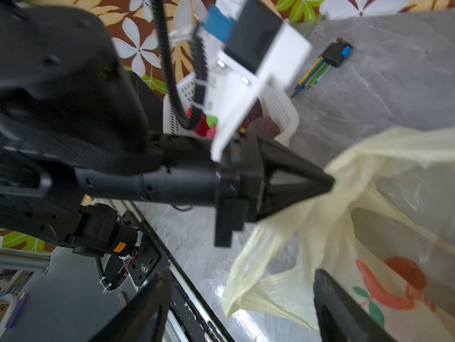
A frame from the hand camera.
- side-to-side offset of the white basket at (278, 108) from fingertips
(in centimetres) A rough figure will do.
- 7 cm to the right
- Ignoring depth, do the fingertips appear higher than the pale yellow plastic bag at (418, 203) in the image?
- No
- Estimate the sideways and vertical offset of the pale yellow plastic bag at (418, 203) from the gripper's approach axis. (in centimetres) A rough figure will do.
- 25 cm to the right, then 7 cm down
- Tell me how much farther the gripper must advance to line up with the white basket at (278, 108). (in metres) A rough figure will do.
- Approximately 0.31 m
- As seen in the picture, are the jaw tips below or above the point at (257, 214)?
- Below
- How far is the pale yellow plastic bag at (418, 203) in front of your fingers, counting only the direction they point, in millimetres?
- Approximately 160 mm
